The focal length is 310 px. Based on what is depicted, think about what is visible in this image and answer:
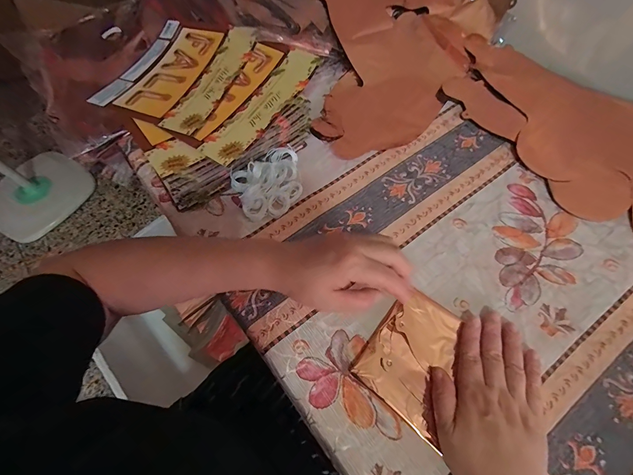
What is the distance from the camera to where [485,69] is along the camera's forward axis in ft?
1.60

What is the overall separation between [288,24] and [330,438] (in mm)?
512

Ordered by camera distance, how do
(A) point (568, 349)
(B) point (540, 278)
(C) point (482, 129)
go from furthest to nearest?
(C) point (482, 129) → (B) point (540, 278) → (A) point (568, 349)

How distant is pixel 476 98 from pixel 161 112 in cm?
44.1

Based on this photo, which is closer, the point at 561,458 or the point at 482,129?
the point at 561,458

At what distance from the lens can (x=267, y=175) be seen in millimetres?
395

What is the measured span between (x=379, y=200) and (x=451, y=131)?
16.0 centimetres

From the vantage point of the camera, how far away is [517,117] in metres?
0.44

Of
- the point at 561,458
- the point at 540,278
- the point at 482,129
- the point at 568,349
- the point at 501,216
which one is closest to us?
the point at 561,458

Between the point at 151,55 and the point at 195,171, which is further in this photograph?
the point at 151,55

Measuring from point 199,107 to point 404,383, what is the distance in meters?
0.40

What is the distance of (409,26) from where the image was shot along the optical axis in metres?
0.50

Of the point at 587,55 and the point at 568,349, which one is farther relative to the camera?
the point at 587,55

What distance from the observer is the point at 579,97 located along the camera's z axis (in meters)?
0.45

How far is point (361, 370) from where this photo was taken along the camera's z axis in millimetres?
311

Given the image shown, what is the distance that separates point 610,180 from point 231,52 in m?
0.52

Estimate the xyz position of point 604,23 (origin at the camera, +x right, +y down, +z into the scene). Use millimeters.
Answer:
(394, -291, 426)

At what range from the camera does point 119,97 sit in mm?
397

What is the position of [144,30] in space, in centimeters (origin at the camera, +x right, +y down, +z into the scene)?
(-25.9, -31.2, 47.1)

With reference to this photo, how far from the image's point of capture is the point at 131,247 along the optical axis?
1.071 feet

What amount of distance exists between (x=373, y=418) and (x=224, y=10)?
0.55 meters

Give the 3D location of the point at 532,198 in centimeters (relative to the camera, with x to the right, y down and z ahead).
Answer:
(27.5, -5.0, 39.6)

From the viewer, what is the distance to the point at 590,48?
17.54 inches
